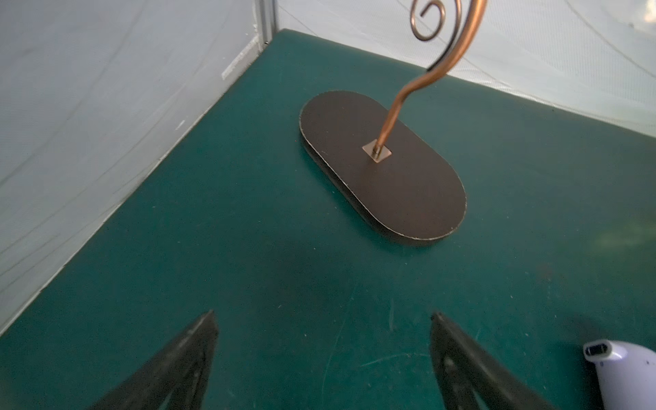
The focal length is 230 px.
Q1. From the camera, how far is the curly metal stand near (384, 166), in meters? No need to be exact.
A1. About 0.25 m from the camera.

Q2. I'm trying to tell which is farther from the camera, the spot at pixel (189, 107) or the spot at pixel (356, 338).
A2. The spot at pixel (189, 107) is further.

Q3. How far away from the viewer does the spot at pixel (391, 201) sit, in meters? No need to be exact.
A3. About 0.22 m from the camera.

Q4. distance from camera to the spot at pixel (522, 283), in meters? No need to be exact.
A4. Estimated at 0.22 m.

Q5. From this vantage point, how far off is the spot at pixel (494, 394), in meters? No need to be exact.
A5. Estimated at 0.06 m.

